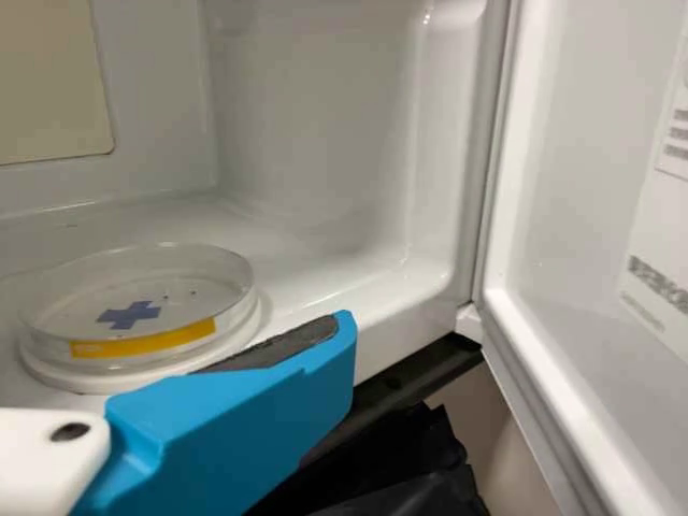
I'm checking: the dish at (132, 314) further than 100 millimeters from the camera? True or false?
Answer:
True.
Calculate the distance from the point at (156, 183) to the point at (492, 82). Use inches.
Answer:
Roughly 11.4 inches.
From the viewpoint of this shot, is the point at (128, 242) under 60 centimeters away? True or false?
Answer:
True.
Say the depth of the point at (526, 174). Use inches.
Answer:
Roughly 8.2 inches.
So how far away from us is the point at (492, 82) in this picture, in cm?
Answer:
Roughly 22.1 centimeters.
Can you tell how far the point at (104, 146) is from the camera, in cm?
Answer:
Roughly 37.1 centimeters.
